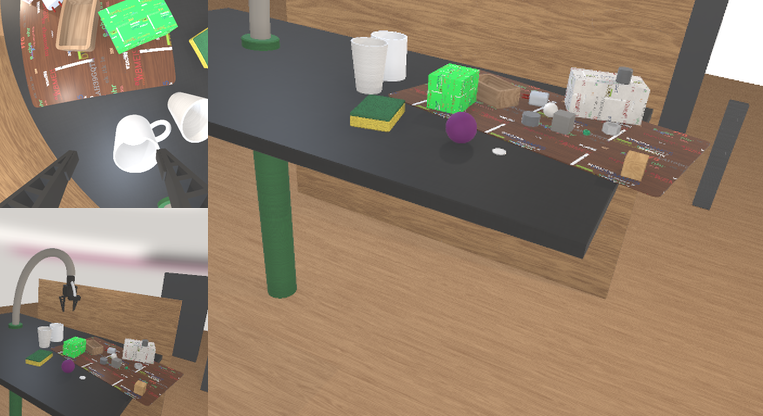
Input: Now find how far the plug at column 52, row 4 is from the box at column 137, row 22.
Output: approx. 19.8 cm
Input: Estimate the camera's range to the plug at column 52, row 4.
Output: approx. 21.9 cm
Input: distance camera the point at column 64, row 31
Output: approx. 23.5 cm
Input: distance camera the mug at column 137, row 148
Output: approx. 28.6 cm
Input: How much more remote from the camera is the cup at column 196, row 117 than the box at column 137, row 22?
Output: approx. 5.1 cm
